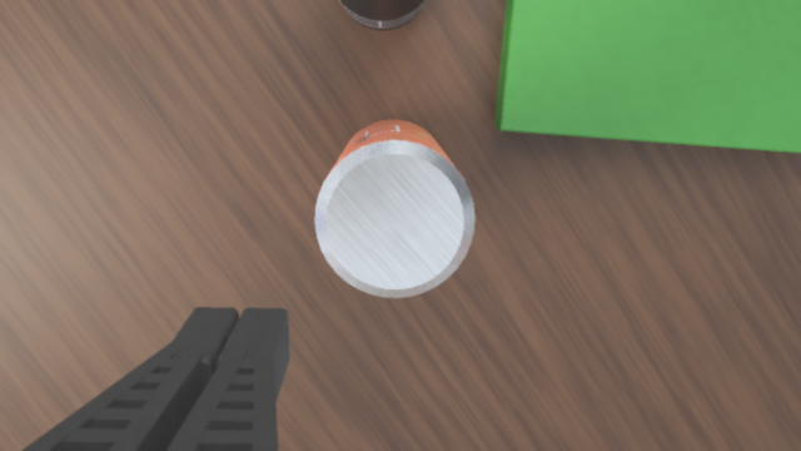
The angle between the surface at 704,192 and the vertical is 90 deg.
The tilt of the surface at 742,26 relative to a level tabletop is 0 deg.
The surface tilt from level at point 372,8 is 68 deg.
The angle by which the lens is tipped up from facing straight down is 11 deg.
